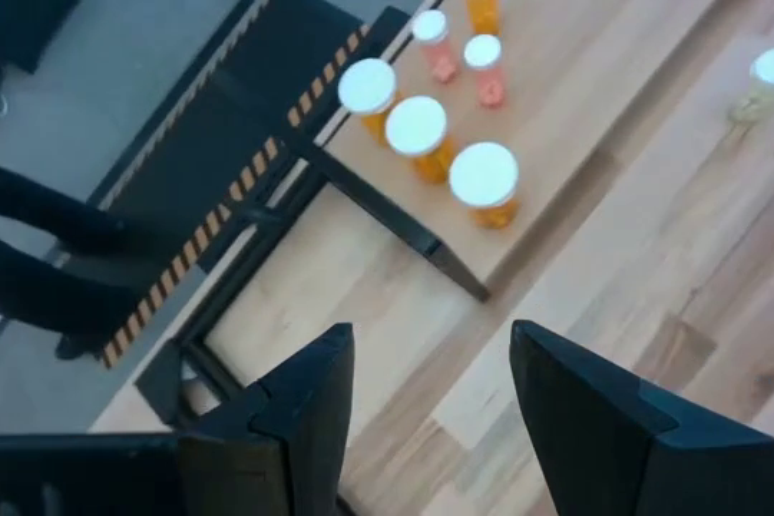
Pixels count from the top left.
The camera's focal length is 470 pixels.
How far is the small pale bottle @ <485, 48> to the round white cap @ <485, 166>? Round it.
9 cm or so.
8 cm of clearance, enough for the round white cap @ <485, 166>? Return a boolean.
true
